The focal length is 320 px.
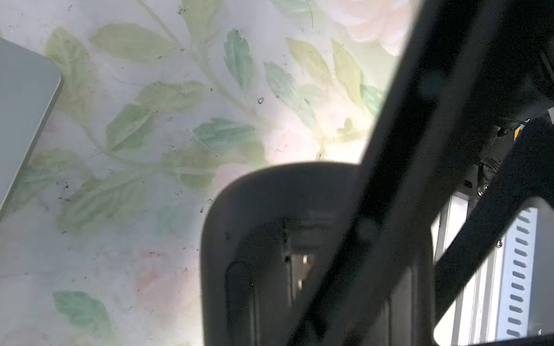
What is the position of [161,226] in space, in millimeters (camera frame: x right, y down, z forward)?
(-75, 35, 225)

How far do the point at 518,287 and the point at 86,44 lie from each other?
16.02 inches

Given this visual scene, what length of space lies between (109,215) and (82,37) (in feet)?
0.354

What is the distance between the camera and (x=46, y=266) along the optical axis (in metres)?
0.204

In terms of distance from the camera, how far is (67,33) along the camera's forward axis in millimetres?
243

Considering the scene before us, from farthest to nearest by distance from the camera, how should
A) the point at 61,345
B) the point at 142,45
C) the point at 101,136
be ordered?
the point at 142,45
the point at 101,136
the point at 61,345

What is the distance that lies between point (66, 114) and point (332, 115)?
18.0 centimetres

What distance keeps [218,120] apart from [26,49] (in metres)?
0.111

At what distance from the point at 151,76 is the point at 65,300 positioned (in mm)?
144

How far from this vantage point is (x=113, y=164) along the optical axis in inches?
8.99

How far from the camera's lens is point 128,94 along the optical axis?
242 millimetres

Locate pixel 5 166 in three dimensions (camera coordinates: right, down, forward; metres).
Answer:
(-0.149, -0.001, 0.208)

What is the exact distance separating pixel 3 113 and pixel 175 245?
0.373ft

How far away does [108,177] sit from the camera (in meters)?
0.225

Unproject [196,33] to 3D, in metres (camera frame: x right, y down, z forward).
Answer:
(-0.054, -0.090, 0.265)

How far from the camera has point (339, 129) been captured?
27.5 centimetres

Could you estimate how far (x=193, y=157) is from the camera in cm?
24.1

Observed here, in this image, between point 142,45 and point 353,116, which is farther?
point 353,116

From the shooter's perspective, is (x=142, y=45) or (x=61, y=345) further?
(x=142, y=45)

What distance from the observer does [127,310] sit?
0.677 ft

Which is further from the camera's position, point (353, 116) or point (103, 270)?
point (353, 116)

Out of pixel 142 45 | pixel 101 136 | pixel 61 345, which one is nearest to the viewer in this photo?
pixel 61 345

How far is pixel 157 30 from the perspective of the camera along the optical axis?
258 mm
